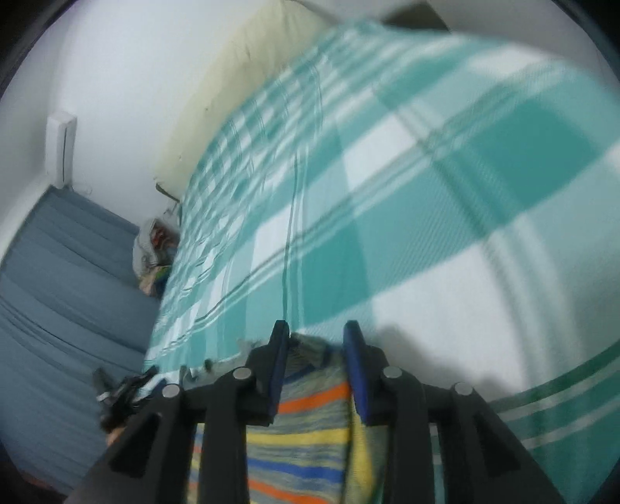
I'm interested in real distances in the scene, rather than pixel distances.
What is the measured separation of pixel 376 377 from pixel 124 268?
8.231 ft

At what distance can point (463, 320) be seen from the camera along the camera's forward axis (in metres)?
0.089

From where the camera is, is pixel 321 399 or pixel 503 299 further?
pixel 321 399

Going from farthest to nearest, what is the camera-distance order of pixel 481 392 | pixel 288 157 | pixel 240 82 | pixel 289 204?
pixel 240 82 > pixel 288 157 > pixel 289 204 > pixel 481 392

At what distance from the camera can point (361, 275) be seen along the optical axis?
14.9 centimetres

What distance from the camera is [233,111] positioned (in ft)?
3.441

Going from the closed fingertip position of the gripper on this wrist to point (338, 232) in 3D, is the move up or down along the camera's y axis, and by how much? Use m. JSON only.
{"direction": "up", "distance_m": 0.064}

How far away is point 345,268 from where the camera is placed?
163 millimetres

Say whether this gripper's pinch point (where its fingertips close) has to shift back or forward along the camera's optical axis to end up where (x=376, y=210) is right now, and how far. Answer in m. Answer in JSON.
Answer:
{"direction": "forward", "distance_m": 0.030}

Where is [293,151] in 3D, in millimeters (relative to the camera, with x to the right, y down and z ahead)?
(-36, -209, 391)

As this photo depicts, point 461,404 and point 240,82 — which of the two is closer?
point 461,404

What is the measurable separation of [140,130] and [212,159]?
2.606 ft

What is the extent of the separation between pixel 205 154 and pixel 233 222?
40.53 inches

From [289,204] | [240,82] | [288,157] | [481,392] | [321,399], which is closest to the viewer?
[481,392]

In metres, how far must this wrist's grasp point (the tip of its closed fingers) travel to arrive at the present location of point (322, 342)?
0.025

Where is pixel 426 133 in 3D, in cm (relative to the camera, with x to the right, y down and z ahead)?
(8.4, -10.0, 14.3)

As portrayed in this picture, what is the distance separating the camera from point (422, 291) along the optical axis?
0.111 m

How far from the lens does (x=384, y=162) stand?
0.563 ft

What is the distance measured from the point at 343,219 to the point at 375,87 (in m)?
0.229

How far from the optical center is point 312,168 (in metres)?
0.277

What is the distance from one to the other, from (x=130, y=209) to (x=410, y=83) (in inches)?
101.59

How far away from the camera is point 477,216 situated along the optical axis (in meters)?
0.097

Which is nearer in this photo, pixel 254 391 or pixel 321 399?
pixel 254 391

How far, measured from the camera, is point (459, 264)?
0.099 m

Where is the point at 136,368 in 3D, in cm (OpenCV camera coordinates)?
(-150.1, 84.8, 146.5)

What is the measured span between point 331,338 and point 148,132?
1.903 m

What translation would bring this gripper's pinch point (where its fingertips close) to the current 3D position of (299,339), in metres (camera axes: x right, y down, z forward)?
(-0.010, 0.009, 0.018)
